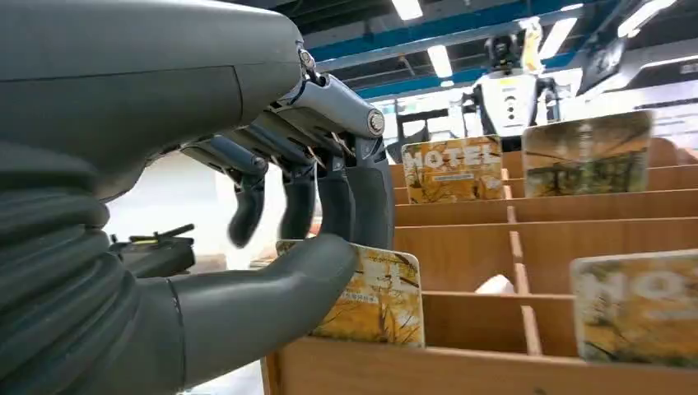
Question: For the spot at (409, 154) and the spot at (475, 229), which is farther from the camera? Format: JSON
Answer: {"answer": "spot at (409, 154)"}

Question: How far is the spot at (561, 280) from me, looking through this camera? Report lengths in cm. Format: JSON
Answer: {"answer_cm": 14.3}

Question: Where along the depth axis is the spot at (506, 220), counting from the camera? Report lengths in cm. Format: JSON
Answer: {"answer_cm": 16.1}

